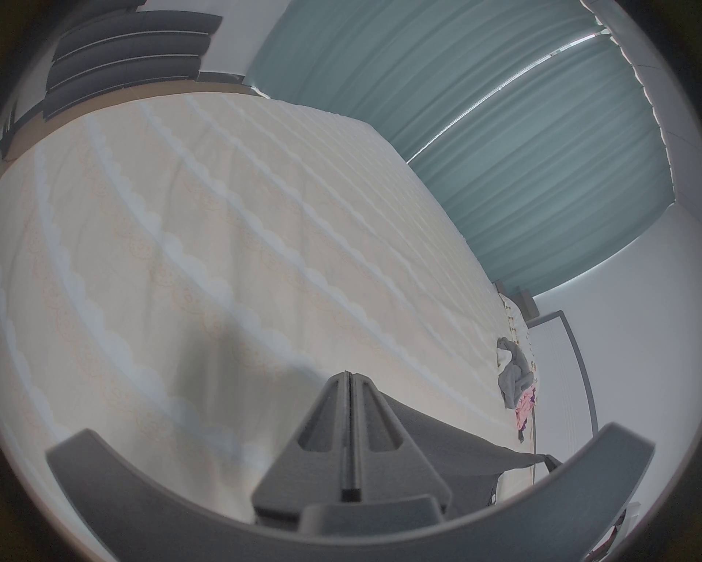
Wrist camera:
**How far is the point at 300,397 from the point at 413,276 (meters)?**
0.271 m.

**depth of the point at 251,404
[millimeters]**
104 mm.

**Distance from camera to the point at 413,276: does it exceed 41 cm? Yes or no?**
No.

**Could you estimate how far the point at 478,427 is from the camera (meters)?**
0.284 m.

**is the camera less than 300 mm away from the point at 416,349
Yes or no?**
Yes.

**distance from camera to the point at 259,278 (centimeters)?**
14.9 cm.

